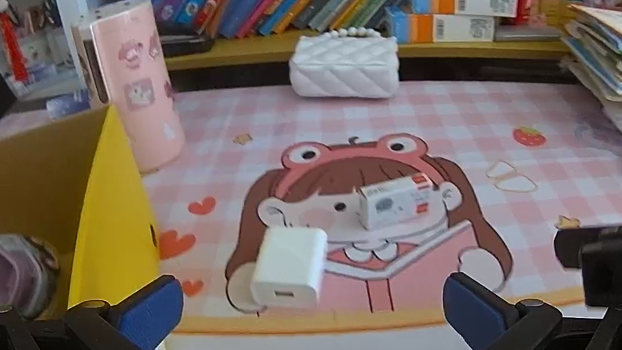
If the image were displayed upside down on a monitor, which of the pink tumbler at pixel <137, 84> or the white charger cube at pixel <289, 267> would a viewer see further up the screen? The white charger cube
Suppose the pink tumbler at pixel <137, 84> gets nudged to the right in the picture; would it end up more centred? Yes
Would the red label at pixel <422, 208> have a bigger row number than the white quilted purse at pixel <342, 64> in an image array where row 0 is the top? Yes
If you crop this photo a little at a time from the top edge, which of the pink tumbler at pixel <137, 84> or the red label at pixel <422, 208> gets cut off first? The pink tumbler
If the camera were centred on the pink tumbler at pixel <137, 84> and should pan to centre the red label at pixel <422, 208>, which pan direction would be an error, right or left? Left
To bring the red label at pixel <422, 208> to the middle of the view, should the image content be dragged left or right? Left
